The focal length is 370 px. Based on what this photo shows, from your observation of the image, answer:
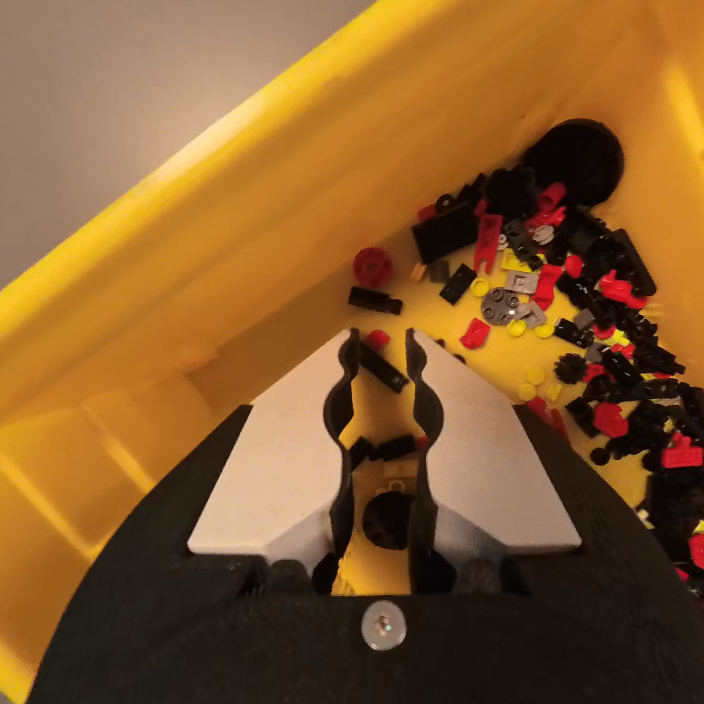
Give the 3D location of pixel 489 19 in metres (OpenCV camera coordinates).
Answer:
(0.024, -0.055, 0.063)

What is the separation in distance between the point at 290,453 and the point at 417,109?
7.6cm

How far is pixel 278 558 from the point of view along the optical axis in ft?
0.206

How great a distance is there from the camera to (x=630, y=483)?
15.9cm

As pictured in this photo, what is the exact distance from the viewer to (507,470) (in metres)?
0.074

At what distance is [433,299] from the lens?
157 mm

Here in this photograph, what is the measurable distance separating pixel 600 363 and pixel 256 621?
0.523 ft

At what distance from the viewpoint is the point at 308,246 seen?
0.116 m

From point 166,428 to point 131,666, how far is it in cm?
10.6

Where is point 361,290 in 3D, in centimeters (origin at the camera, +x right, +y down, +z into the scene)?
(0.5, -2.5, 15.4)

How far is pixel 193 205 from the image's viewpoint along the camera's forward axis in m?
0.066

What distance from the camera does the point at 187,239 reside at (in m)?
0.075

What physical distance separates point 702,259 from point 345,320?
12.6 centimetres

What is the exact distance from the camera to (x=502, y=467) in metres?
0.074

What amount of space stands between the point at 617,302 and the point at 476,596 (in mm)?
141

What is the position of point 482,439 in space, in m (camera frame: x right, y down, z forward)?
(0.030, 0.020, 0.082)

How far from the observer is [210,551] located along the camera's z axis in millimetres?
64
